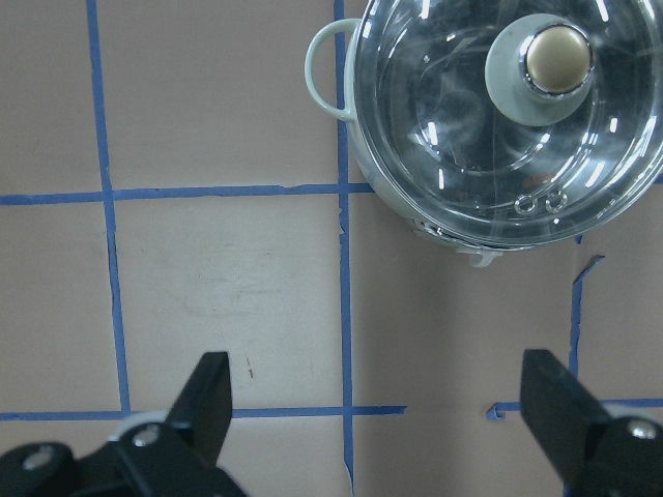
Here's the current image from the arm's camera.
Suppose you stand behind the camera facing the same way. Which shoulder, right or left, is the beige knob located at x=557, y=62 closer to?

right

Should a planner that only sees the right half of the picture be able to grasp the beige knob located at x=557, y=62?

yes

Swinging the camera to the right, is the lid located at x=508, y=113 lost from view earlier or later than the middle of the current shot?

later

